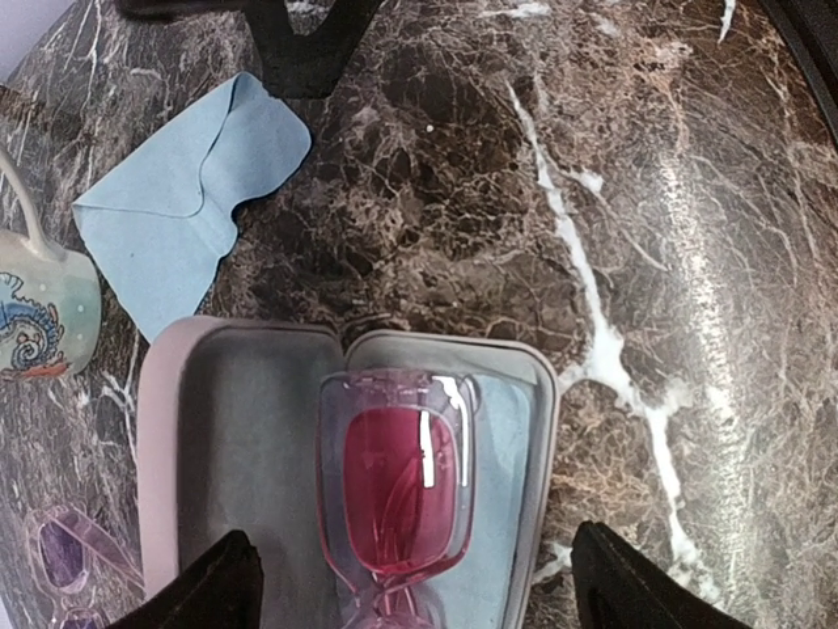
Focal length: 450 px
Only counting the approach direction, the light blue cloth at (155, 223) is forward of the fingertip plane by 13.5 centimetres.
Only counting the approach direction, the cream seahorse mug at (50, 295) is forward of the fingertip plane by 10.0 centimetres.
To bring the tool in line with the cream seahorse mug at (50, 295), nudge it left.
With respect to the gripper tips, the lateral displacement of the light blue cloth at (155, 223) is 12.9 centimetres left.
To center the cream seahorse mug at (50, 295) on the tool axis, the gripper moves 18.0 centimetres left and 2.6 centimetres up.
